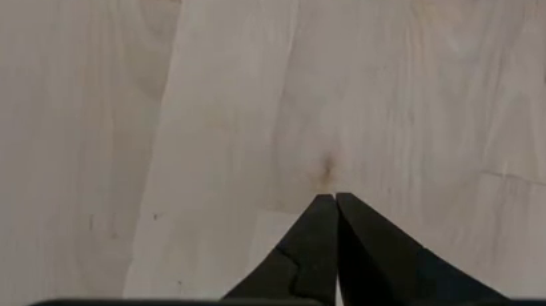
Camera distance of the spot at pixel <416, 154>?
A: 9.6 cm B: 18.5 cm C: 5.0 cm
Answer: B
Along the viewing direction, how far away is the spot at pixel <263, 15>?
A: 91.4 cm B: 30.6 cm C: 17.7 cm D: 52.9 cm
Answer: C
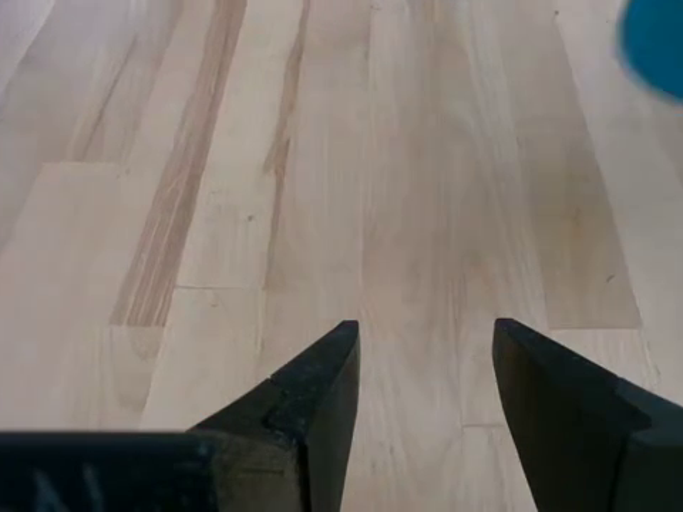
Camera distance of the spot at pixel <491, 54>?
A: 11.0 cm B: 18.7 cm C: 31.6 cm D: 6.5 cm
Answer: C
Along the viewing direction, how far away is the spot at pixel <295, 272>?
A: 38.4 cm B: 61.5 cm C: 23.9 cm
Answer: C
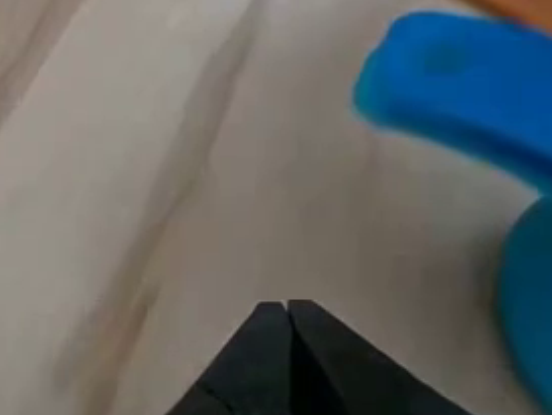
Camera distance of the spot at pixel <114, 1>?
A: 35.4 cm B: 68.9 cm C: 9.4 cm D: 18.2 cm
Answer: D
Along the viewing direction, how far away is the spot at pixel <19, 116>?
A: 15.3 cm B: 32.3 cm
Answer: A
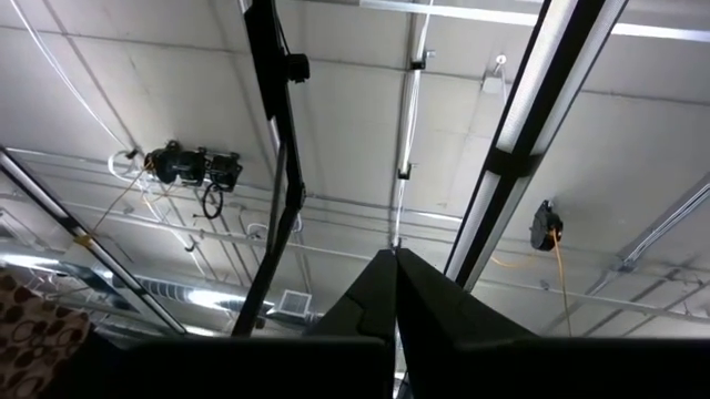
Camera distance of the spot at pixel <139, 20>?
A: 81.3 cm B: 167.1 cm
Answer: B
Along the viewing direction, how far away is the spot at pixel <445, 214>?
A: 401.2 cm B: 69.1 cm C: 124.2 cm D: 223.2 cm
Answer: D
